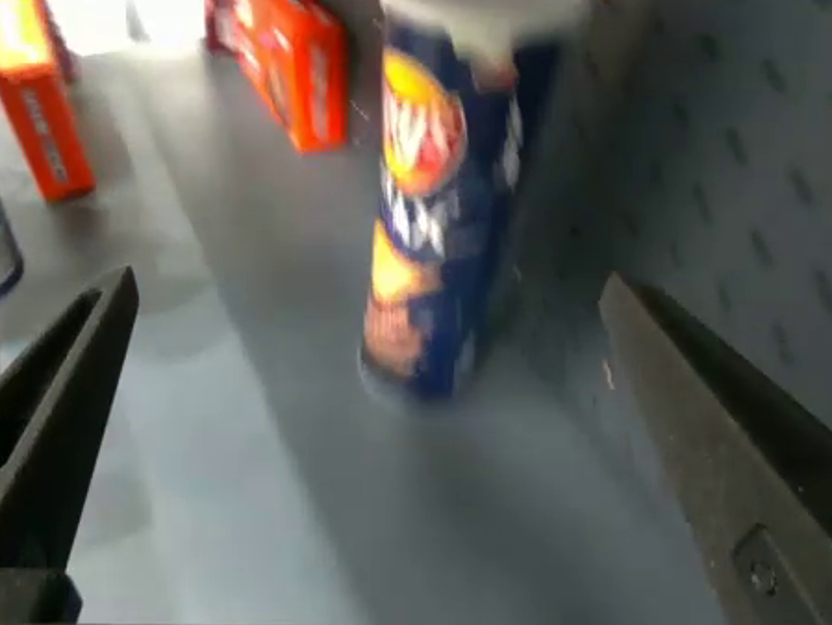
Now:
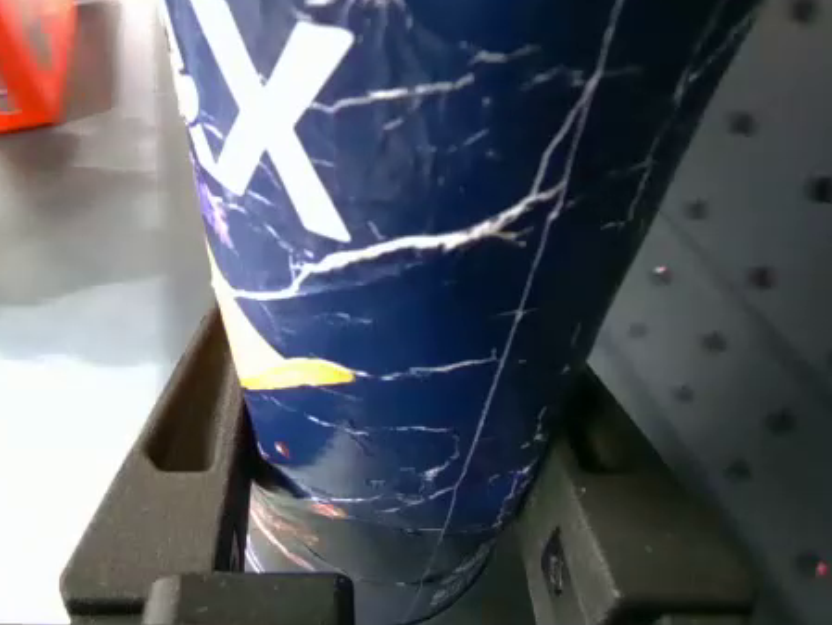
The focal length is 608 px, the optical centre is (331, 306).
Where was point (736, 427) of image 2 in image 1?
[540, 309]
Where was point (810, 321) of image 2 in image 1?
[556, 251]
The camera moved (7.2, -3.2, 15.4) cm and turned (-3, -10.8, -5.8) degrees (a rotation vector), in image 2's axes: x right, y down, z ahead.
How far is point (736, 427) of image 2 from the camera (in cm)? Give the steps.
Same point in image 1: (540, 309)
Lens distortion: small
Corrected for the turn = (540, 309) rotated by (3, 10.8, 5.8) degrees = (679, 305)
Parallax in y = 305 − 427 = -122 px
Pixels from centre = 305 − 306 = -1 px
Depth = (focal length × move down − pixels from centre × move ahead) ÷ parallax = (608 × (-3.2) − (-1) × 15.4) ÷ (-122) = (-1945.6 − (-15.4)) ÷ (-122) = -1930.2 ÷ (-122) = 15.8 cm
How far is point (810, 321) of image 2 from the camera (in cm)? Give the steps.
Same point in image 1: (556, 251)
Lens distortion: small
Corrected for the turn = (556, 251) rotated by (3, 10.8, 5.8) degrees = (706, 243)
Parallax in x = 706 − 810 = -104 px
Pixels from centre = 706 − 331 = 375 px
Depth = (focal length × move right − pixels from centre × move ahead) ÷ parallax = (608 × 7.2 − 375 × 15.4) ÷ (-104) = (4377.6 − 5775) ÷ (-104) = -1397.4 ÷ (-104) = 13.4 cm
